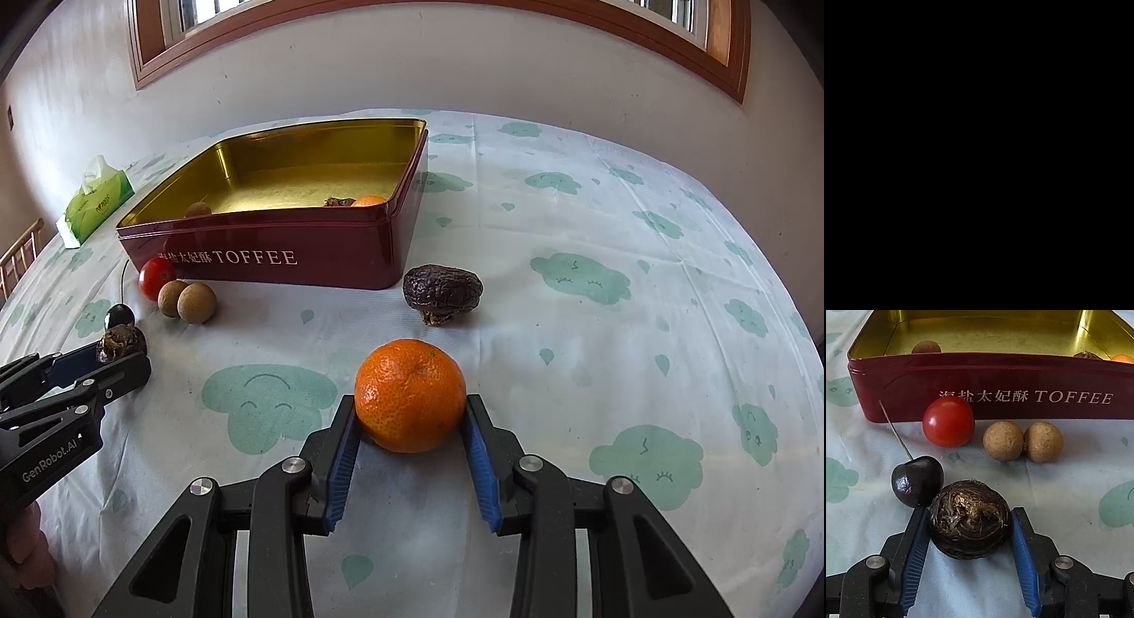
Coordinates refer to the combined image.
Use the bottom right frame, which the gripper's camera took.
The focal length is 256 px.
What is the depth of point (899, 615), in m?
0.064
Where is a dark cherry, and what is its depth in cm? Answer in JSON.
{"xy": [917, 481], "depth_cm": 11.9}
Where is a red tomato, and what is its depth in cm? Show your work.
Location: (949, 421)
Edges: (922, 427), (973, 417)
Span in pixels = √((973 − 922)² + (427 − 417)²) = 52 px
Physical span ≈ 3.0 cm
Distance = focal length × physical span / span in pixels = 256 × 3.0 / 52 = 14.8 cm
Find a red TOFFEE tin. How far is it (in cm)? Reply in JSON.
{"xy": [1009, 390], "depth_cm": 15.5}
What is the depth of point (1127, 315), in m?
0.358
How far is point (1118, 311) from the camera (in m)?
0.359
